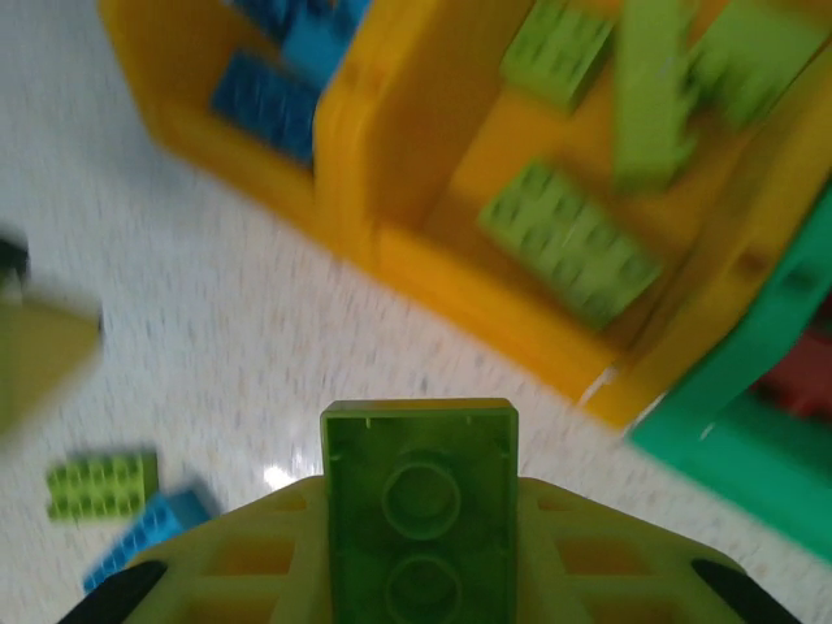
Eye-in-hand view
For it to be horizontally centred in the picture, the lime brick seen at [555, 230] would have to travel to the left.
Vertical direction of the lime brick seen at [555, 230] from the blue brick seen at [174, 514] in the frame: up
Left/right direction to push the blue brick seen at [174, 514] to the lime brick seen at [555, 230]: right.
